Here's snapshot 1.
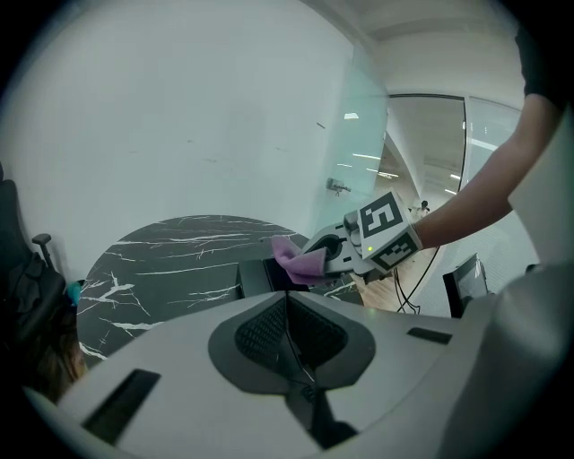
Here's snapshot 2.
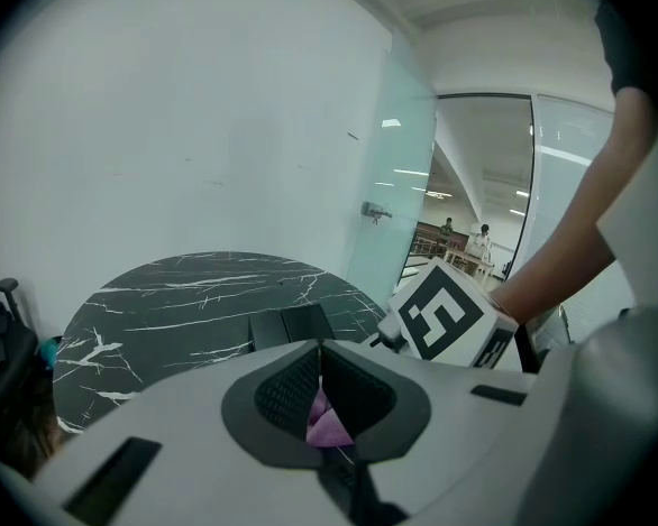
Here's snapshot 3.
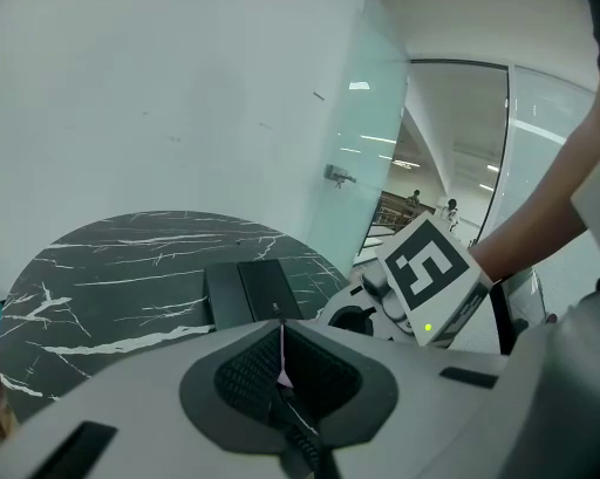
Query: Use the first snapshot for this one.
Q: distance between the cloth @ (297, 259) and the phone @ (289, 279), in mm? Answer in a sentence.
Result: The straight-line distance between the cloth @ (297, 259) and the phone @ (289, 279) is 57 millimetres.
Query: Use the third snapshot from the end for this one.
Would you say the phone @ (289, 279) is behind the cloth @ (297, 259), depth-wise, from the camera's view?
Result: Yes
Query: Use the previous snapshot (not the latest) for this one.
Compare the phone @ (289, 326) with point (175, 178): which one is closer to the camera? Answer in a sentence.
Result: Out of the phone @ (289, 326) and point (175, 178), closest to the camera is the phone @ (289, 326).
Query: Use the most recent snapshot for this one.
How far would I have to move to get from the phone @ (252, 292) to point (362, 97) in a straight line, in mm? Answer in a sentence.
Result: Point (362, 97) lies at a distance from the phone @ (252, 292) of about 1361 millimetres.
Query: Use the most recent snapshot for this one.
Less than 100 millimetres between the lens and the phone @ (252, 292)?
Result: No
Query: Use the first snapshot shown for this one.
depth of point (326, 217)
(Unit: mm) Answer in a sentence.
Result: Point (326, 217) sits 1088 millimetres from the camera.
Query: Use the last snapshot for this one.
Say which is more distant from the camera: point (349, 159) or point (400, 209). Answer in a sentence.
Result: Between point (349, 159) and point (400, 209), the one lying at greater depth is point (400, 209).
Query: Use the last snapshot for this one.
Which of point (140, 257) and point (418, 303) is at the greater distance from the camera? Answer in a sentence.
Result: When point (140, 257) and point (418, 303) are compared by camera distance, the farther is point (140, 257).
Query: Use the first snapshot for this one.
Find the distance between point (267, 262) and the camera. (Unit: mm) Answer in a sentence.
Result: In camera coordinates, point (267, 262) has a depth of 247 millimetres.
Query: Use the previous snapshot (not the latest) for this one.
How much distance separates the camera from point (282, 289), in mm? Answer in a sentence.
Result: In camera coordinates, point (282, 289) has a depth of 486 millimetres.
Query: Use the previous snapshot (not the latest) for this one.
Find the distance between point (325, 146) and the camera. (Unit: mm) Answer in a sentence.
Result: Point (325, 146) appears at a camera distance of 762 millimetres.
